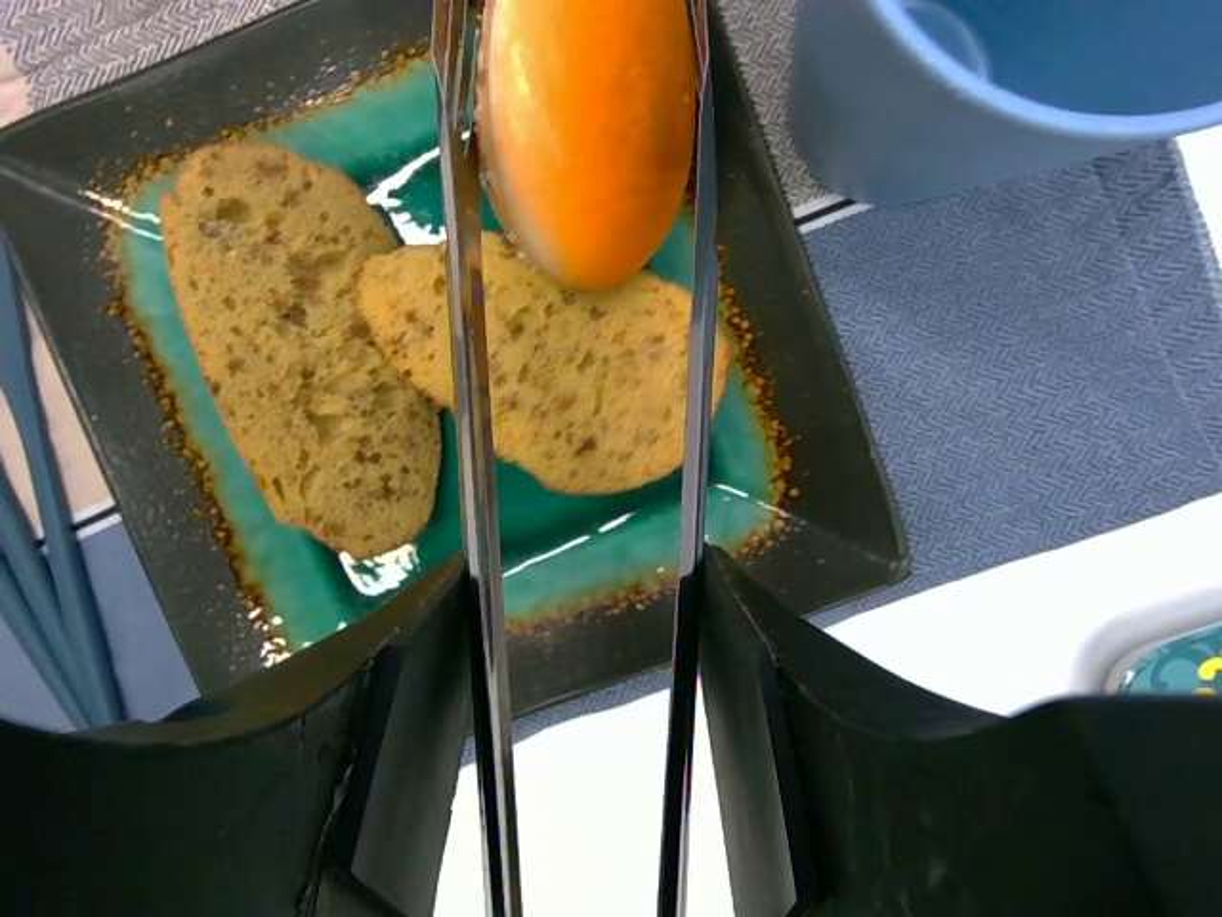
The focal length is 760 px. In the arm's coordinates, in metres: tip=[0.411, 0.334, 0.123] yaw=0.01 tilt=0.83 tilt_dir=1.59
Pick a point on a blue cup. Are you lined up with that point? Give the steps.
Blue cup: pixel (995, 96)
Spot straight below the gripper: (601, 519)
Gap right in the image ~ 0.058 m
Gap up in the image ~ 0.068 m
Image right, in the arm's axes = (cos(yaw), sin(yaw)) = (cos(0.01), sin(0.01)) = (1.000, 0.010)
Image up, in the arm's axes = (-sin(yaw), cos(yaw)) = (-0.010, 1.000)
Move = gap right * image right + gap up * image up = 0.058 * (1.000, 0.010) + 0.068 * (-0.010, 1.000) = (0.057, 0.069) m
New position = tip + move = (0.411, 0.334) + (0.057, 0.069) = (0.468, 0.403) m
Length of the move = sqrt(0.057**2 + 0.069**2) = 0.089 m
Lined up (within 0.02 m)? 0.089 >= 0.02, so no
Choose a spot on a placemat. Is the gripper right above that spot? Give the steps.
Placemat: pixel (1070, 325)
Spot straight below the gripper: (601, 519)
Gap right in the image ~ 0.132 m
Gap up in the image ~ 0.053 m
Image right, in the arm's axes = (cos(yaw), sin(yaw)) = (cos(0.01), sin(0.01)) = (1.000, 0.010)
Image up, in the arm's axes = (-sin(yaw), cos(yaw)) = (-0.010, 1.000)
Move = gap right * image right + gap up * image up = 0.132 * (1.000, 0.010) + 0.053 * (-0.010, 1.000) = (0.131, 0.054) m
New position = tip + move = (0.411, 0.334) + (0.131, 0.054) = (0.542, 0.388) m
Length of the move = sqrt(0.131**2 + 0.054**2) = 0.142 m
Lined up (within 0.02 m)? 0.142 >= 0.02, so no
